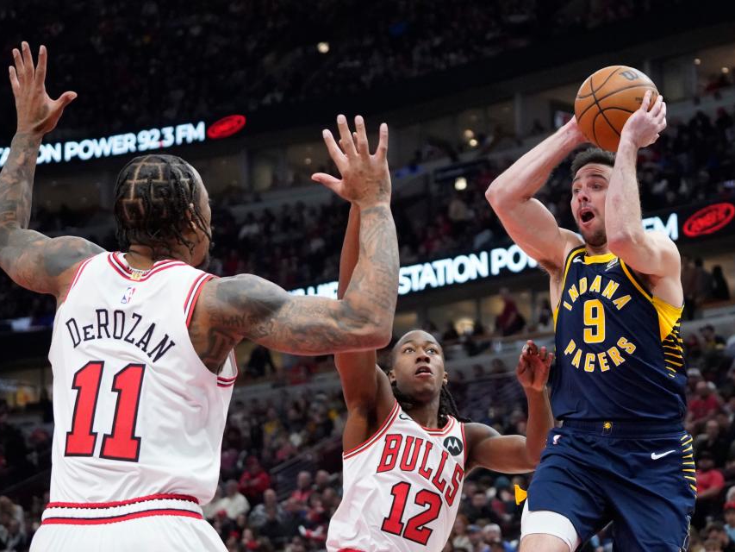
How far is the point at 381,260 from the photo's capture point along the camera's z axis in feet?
11.2

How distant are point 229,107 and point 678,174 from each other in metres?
16.0

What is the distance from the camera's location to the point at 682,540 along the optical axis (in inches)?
191

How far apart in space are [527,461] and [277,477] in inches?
561

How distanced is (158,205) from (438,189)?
25862 mm

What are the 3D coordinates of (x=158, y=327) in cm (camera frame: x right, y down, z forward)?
(-65, 16, 339)

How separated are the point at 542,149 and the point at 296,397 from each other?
2007cm

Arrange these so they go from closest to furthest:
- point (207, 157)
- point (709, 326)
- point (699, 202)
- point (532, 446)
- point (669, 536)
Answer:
point (669, 536), point (532, 446), point (709, 326), point (699, 202), point (207, 157)

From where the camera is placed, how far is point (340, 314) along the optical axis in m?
3.31

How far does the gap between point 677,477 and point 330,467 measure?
14958mm

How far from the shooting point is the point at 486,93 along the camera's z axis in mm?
31161

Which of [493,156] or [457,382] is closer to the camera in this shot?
[457,382]

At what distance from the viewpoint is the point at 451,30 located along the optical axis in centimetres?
3061

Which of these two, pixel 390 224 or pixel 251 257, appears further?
pixel 251 257

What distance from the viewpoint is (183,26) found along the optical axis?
3684cm

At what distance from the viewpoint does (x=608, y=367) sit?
16.4 ft

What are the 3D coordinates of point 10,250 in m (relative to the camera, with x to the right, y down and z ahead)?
(-1.25, -0.09, 3.80)

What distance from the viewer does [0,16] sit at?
125ft

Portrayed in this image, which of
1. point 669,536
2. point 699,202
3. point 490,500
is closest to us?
point 669,536

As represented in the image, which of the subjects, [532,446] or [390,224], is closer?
[390,224]

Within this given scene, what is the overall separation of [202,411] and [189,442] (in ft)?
0.34

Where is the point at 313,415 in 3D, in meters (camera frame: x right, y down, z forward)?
(-1.09, 2.79, 21.88)

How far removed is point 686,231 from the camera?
2090 cm
